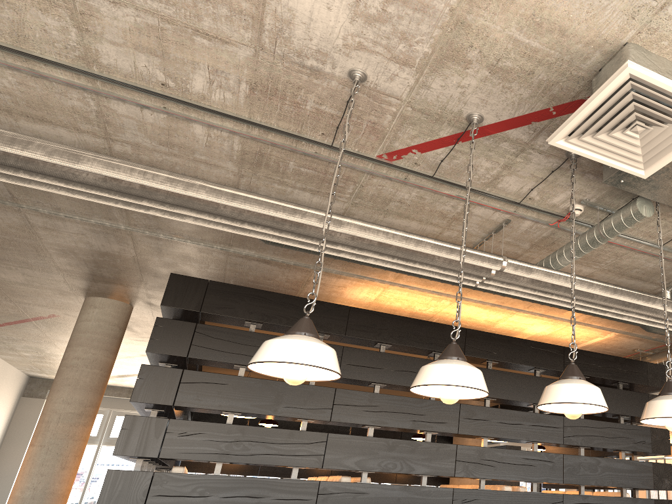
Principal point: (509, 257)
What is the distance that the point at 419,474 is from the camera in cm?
502

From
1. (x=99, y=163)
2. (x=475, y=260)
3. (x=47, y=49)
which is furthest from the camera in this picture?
(x=475, y=260)

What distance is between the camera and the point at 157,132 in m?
3.37

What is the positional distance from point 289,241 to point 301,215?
49 cm

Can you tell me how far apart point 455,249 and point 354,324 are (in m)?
1.79

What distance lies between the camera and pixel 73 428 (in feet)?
19.6

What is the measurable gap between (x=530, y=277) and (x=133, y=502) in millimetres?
3333

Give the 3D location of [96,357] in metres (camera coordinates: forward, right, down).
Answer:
(6.26, -4.73, 1.15)

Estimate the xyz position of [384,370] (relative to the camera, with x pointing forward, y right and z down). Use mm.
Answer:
(5163, -1178, 1068)

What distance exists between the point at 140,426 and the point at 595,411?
353 cm

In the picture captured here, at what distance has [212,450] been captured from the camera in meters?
4.31

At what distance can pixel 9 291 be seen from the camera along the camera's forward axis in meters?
6.42

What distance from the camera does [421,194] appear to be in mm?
3920

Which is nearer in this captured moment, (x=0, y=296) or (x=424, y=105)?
(x=424, y=105)

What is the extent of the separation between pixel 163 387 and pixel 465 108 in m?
3.34

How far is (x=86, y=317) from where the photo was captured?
20.9ft

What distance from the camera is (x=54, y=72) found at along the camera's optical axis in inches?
114

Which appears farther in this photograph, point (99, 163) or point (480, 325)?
point (480, 325)

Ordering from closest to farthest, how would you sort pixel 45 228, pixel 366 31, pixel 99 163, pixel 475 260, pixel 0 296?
1. pixel 366 31
2. pixel 99 163
3. pixel 475 260
4. pixel 45 228
5. pixel 0 296

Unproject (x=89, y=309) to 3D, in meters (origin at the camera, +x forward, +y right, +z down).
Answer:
(6.40, -4.92, 0.61)

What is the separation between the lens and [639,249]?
4.58m

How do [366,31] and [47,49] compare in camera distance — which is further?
[47,49]

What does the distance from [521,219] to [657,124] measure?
185cm
